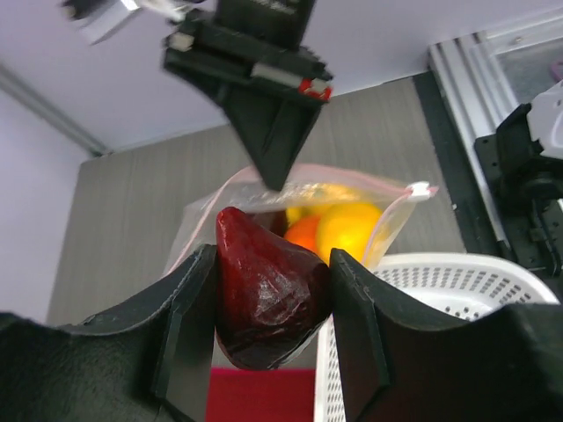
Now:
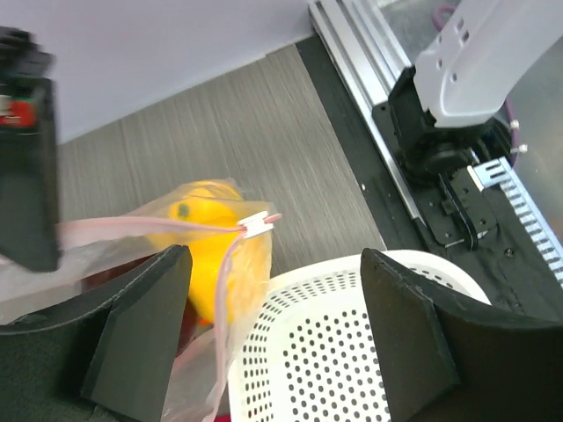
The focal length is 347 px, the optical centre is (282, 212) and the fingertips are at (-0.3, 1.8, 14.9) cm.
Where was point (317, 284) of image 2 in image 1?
[413, 273]
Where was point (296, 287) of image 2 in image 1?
[397, 269]
